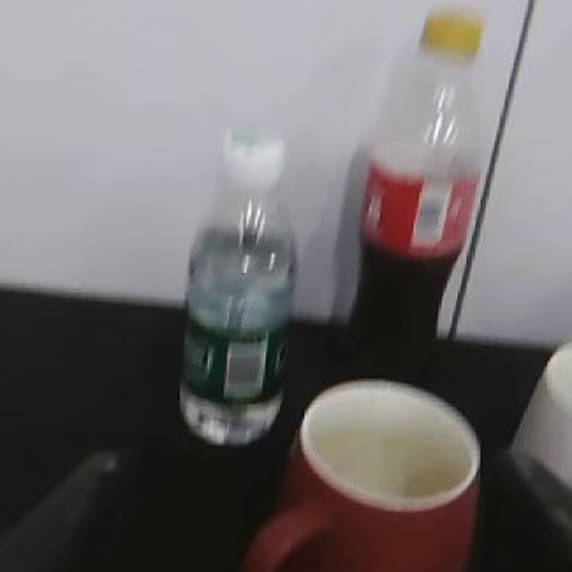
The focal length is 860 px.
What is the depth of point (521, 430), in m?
0.446
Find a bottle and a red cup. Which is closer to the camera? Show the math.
Bottle: at (242, 261), depth ≈ 43.8 cm
Red cup: at (363, 551), depth ≈ 35.2 cm
Compare the depths: 35.2 < 43.8
Closer to the camera: red cup
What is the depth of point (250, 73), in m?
0.532
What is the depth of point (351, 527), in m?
0.348
